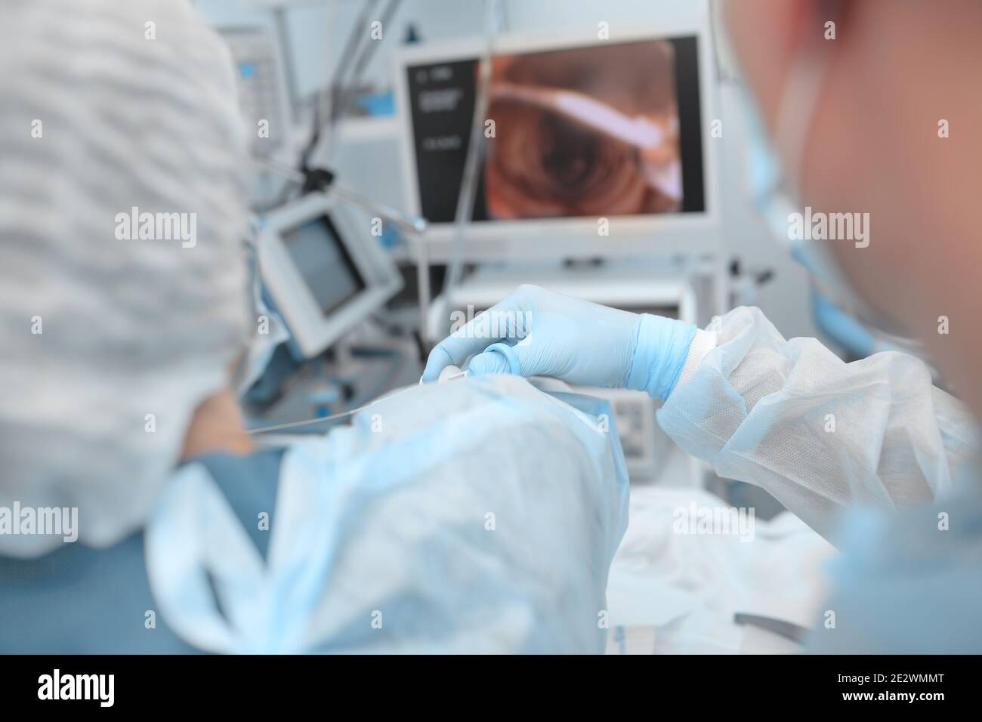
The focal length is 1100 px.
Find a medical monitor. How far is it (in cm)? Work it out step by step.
Location: (565, 143)
Opposite edges: (406, 137), (709, 149)
Size in the image = sqrt((709 - 406)**2 + (149 - 137)**2) = 303 px
Physical size ~ 39.6 cm
Depth = focal length * physical size / size in the image = 1100 * 39.6 / 303 = 143.8 cm
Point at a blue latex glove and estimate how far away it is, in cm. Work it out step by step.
Location: (570, 344)
Opposite edges: (445, 338), (687, 350)
Size in the image = sqrt((687 - 445)**2 + (350 - 338)**2) = 242 px
Physical size ~ 22.0 cm
Depth = focal length * physical size / size in the image = 1100 * 22.0 / 242 = 100.0 cm
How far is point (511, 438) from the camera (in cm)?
77.8
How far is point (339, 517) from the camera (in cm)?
73.0
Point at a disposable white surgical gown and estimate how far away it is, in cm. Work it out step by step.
Location: (409, 533)
Opposite edges: (150, 584), (625, 490)
Size in the image = sqrt((625 - 150)**2 + (584 - 490)**2) = 484 px
Physical size ~ 32.6 cm
Depth = focal length * physical size / size in the image = 1100 * 32.6 / 484 = 74.1 cm
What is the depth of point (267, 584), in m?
0.717
